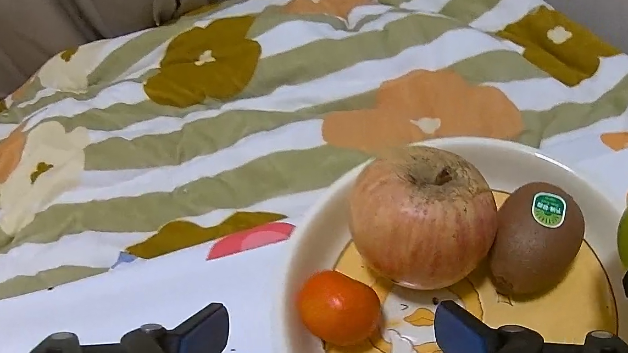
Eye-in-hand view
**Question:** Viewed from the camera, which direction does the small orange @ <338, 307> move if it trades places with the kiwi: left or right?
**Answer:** right

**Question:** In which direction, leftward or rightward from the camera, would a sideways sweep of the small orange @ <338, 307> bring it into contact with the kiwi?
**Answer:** rightward

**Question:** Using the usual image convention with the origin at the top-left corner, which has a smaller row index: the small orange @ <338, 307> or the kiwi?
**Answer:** the kiwi

